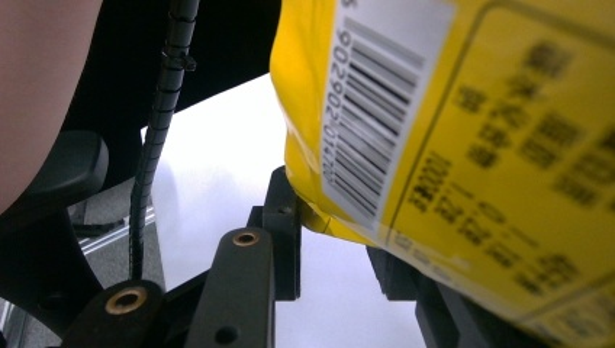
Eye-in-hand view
**What depth does the camera see pixel (23, 332) at? (Unit: m)**
1.103

**What depth does the camera see pixel (21, 247) at? (Unit: m)**
0.261

**What depth does the camera see pixel (242, 328) at? (Unit: m)**
0.052

**What depth does the camera see pixel (183, 157) at? (Unit: m)**
0.350

**What depth does the camera see pixel (129, 145) at? (Unit: m)**
1.107

**What depth does the camera see pixel (32, 232) at? (Unit: m)**
0.260

**From where this photo was taken, how far away is pixel (174, 209)? (Unit: m)**
0.298

